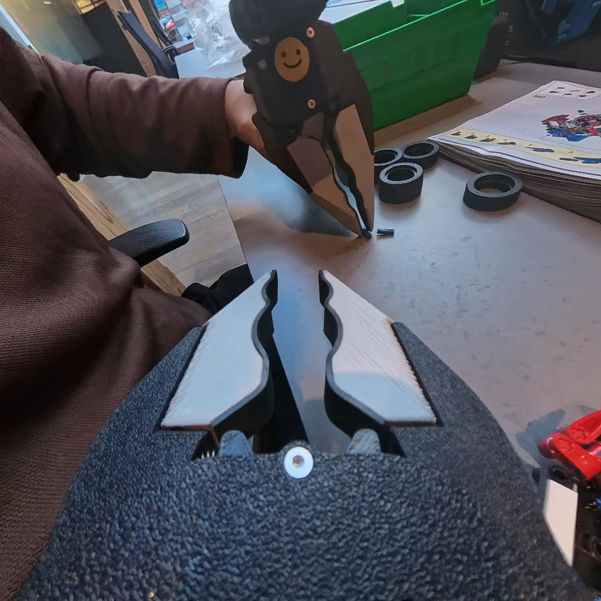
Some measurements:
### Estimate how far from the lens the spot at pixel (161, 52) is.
233.8 cm

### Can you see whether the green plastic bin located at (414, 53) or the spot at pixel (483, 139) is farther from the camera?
the green plastic bin located at (414, 53)

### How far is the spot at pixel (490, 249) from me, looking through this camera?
20.4 cm

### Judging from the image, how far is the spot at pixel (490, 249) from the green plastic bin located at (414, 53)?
28.5 cm

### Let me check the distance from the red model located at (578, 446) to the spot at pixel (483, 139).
29.6 cm

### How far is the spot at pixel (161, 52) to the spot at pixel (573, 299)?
347.1 cm

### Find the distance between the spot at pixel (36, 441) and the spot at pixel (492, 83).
62.4 cm

